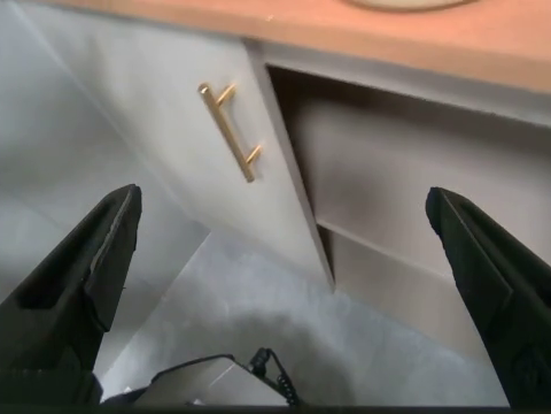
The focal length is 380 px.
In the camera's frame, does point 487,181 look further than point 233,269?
No

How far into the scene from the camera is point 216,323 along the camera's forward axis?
39.71 inches

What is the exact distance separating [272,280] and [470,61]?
858 mm

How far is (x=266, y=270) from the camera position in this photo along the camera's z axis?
3.374 feet

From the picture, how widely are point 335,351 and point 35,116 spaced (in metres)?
0.77

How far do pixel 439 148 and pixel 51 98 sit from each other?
616 millimetres

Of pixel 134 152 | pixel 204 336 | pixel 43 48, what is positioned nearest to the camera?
pixel 43 48

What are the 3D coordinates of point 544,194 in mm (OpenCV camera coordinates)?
(368, -16, 528)

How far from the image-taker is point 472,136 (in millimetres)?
605

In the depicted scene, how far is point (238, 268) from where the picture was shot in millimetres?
1055

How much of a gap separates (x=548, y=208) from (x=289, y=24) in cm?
46.0

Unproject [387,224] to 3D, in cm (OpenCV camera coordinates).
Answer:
(16.5, 2.7, 56.4)

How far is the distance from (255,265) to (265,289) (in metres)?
0.08

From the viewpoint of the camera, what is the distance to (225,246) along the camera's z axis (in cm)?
109.0

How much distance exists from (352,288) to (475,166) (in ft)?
1.24

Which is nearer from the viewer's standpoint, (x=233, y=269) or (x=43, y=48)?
(x=43, y=48)

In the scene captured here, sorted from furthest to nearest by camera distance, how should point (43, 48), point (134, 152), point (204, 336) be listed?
1. point (204, 336)
2. point (134, 152)
3. point (43, 48)

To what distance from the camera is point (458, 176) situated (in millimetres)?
576

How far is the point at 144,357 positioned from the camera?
103.9 centimetres

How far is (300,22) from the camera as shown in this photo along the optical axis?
0.805 ft

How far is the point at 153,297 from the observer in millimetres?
1025

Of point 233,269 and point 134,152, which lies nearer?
point 134,152

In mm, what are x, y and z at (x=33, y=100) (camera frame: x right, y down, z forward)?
(-372, -164, 562)
